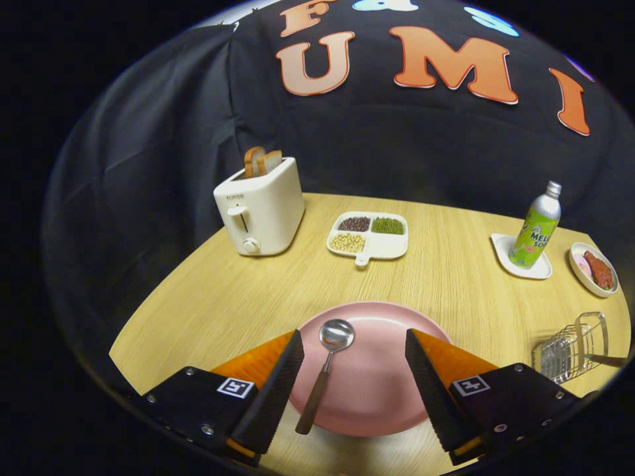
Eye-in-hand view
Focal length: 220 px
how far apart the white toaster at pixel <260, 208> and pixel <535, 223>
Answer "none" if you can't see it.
479 millimeters
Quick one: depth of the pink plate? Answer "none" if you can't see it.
178 millimeters
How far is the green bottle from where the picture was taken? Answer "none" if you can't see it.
219 millimeters
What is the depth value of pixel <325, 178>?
800 millimeters
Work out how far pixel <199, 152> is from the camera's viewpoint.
738 millimeters
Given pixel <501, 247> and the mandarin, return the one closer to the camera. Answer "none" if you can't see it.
none
